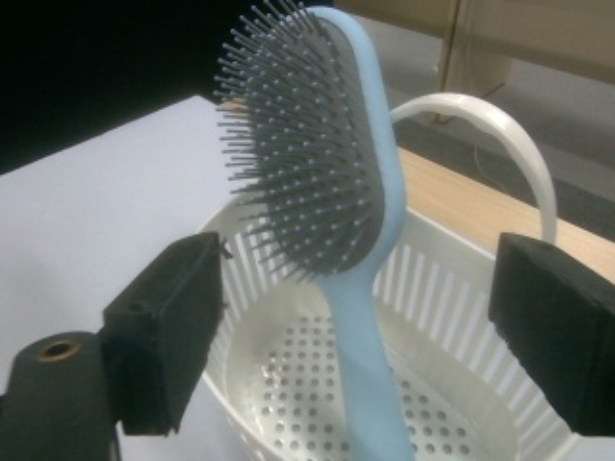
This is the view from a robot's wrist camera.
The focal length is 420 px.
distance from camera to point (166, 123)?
47.1 centimetres
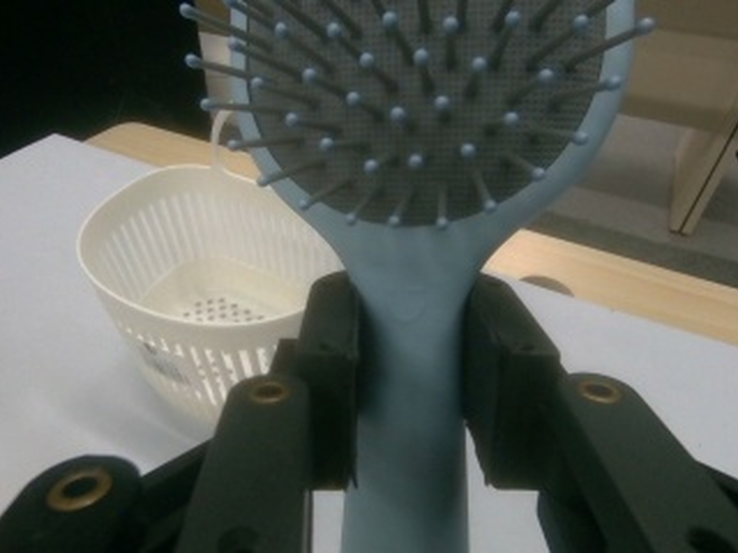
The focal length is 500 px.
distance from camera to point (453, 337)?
9.1 centimetres
